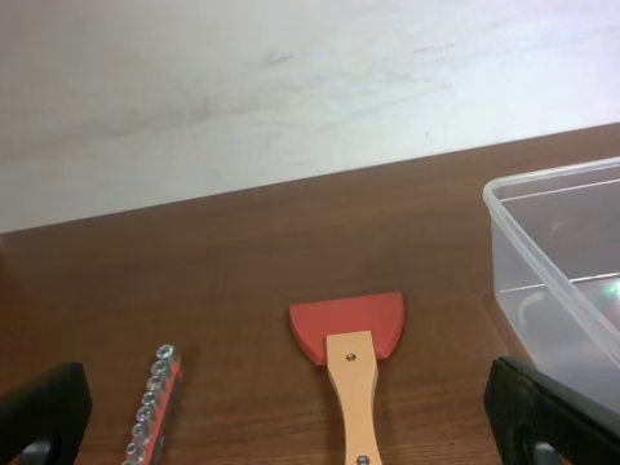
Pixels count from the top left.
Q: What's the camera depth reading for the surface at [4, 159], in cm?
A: ~61.0 cm
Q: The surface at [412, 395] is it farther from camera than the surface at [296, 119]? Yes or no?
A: no
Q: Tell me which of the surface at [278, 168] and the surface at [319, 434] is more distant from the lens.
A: the surface at [278, 168]
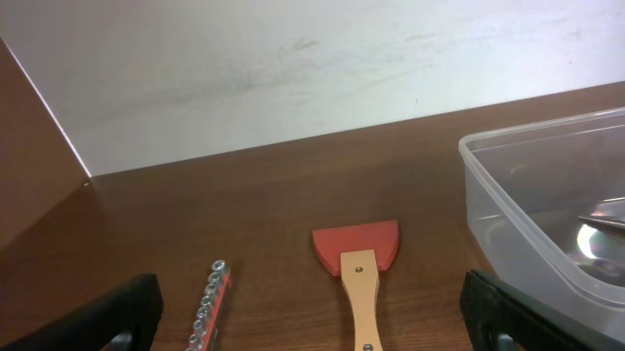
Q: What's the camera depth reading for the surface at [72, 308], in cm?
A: ~34.8 cm
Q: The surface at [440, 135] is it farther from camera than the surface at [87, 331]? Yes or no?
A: yes
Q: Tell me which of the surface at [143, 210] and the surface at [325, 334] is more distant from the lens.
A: the surface at [143, 210]
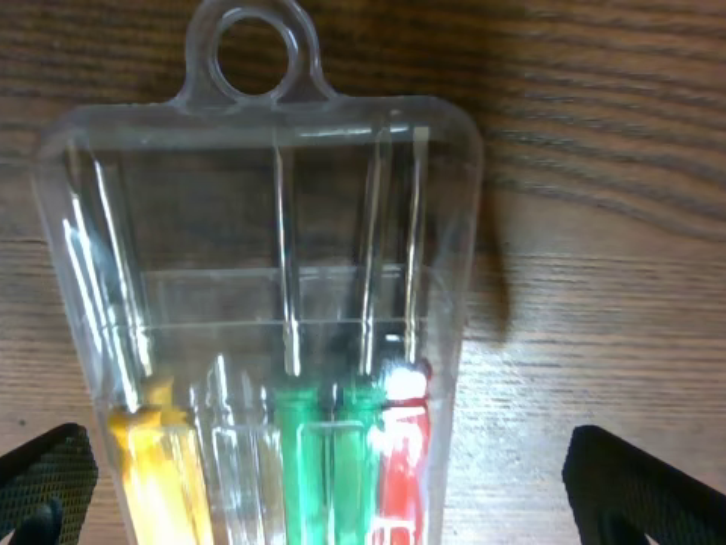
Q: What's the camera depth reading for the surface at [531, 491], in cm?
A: ~13.7 cm
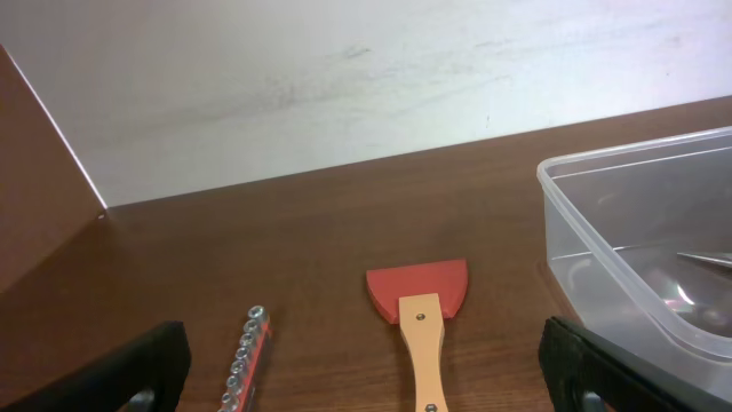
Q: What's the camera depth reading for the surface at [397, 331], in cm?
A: ~31.0 cm
